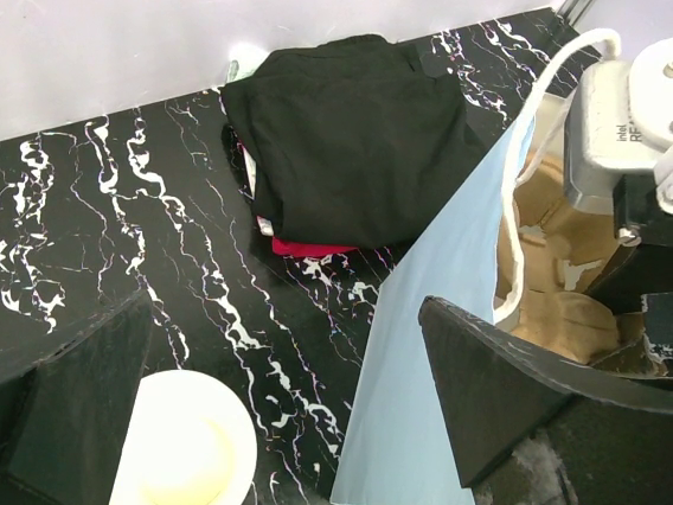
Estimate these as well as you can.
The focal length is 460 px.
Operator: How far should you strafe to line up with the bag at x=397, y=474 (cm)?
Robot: right: 5.7
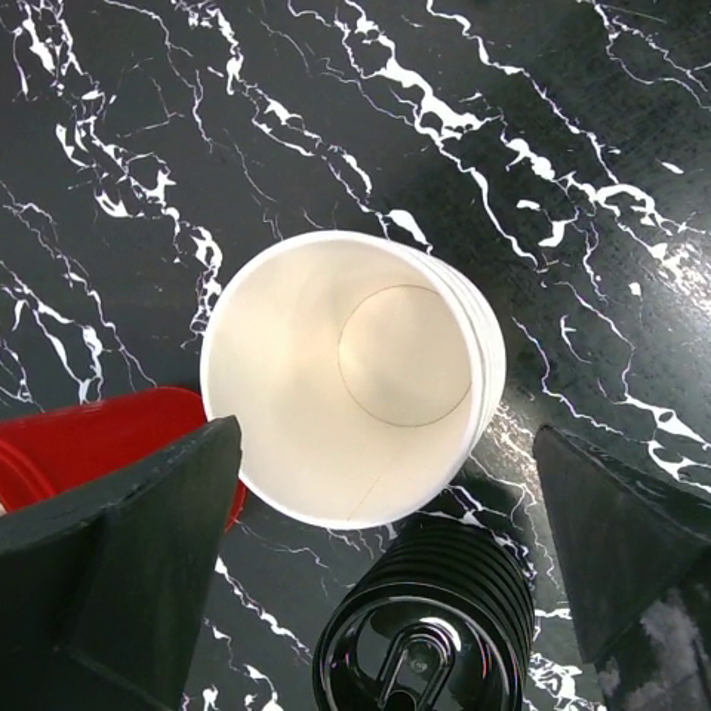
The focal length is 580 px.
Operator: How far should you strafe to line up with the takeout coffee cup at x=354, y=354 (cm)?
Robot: left: 1.6
